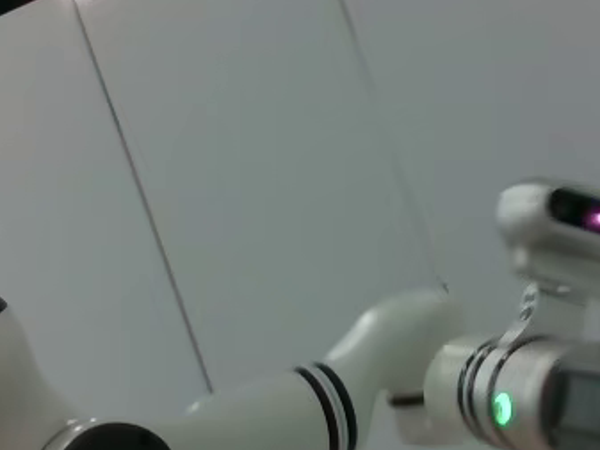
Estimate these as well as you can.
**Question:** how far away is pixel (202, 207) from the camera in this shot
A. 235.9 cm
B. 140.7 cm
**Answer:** B

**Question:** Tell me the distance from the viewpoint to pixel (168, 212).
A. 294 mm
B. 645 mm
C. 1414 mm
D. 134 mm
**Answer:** C

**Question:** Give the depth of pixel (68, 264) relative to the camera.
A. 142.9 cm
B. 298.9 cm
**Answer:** A

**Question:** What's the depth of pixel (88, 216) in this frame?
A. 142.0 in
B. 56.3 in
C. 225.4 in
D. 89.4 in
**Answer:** B

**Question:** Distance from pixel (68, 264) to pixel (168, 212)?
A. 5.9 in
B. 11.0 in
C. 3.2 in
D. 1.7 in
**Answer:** A

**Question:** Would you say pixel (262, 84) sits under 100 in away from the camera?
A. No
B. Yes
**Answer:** B

